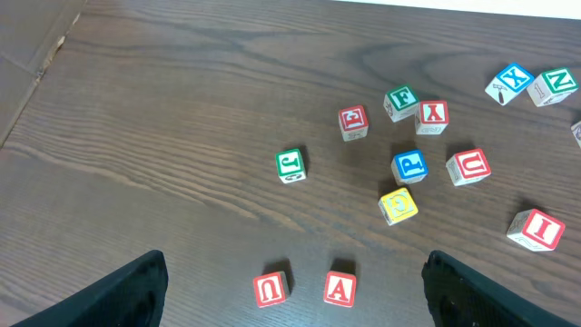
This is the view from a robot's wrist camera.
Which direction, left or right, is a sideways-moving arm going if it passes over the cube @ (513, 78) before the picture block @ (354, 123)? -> left
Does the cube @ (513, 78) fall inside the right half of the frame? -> yes
